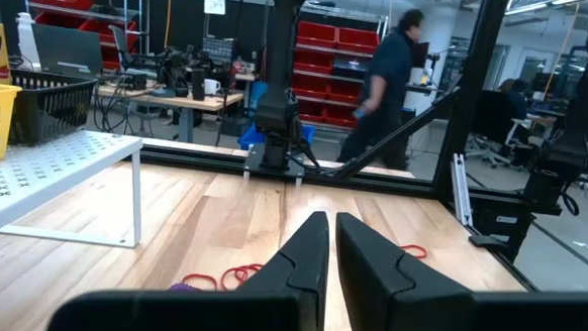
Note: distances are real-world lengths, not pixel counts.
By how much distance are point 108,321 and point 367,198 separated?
0.64 metres

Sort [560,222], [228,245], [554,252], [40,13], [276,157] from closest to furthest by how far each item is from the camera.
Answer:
[228,245] < [276,157] < [554,252] < [560,222] < [40,13]

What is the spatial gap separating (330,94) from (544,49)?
2.73 metres

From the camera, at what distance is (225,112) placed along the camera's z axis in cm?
206.0

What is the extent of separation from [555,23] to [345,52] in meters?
2.64

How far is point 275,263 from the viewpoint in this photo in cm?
7.0

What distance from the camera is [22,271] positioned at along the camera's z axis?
0.34 metres

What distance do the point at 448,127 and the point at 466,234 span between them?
8.72 inches

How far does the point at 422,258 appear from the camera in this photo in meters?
0.46

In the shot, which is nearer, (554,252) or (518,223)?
(518,223)

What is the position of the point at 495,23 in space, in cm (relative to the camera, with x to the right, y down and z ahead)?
(36.3, -25.6, 57.9)

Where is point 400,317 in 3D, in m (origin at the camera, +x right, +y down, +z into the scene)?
(0.018, 0.025, 0.053)

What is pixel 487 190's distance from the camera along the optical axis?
72.9 cm

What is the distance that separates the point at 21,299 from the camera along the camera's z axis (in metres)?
0.31

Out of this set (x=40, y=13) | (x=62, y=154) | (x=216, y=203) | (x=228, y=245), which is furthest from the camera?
(x=40, y=13)

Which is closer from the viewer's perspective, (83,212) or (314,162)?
(83,212)

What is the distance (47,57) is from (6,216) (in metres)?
2.39

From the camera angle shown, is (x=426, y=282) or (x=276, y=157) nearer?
(x=426, y=282)

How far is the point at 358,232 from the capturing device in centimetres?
8.6

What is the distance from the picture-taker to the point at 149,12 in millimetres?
3550

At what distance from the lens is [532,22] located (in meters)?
3.86

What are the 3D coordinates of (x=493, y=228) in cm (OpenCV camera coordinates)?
(43.3, 13.7, 69.1)

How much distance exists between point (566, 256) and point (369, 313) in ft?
9.75
